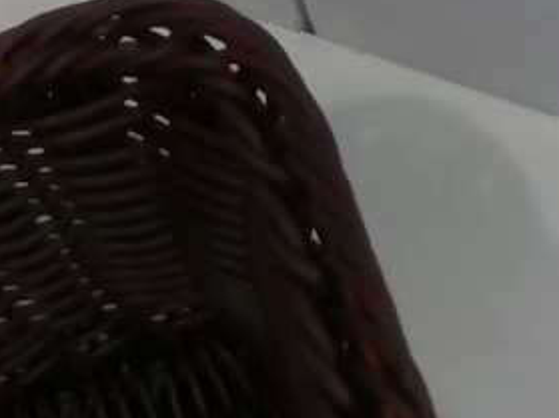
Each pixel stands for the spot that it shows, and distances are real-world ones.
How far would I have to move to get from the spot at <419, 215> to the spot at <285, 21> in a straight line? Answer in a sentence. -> The vector from the spot at <419, 215> to the spot at <285, 21> has a length of 7.4 centimetres.
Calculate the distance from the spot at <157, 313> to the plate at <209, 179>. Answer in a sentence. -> I can't answer that: there isn't a plate in the photo.
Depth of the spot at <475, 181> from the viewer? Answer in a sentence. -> The spot at <475, 181> appears at a camera distance of 32.7 centimetres.
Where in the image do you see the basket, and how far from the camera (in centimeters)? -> <33, 329>, 31.8 centimetres
